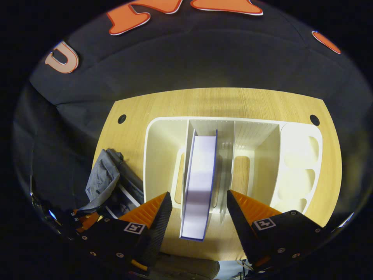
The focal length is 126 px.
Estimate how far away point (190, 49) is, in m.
0.243
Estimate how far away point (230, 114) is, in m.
0.408
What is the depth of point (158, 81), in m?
0.415
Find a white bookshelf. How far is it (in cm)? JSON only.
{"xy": [162, 155], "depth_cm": 30.8}
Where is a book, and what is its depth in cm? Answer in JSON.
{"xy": [199, 182], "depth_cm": 13.2}
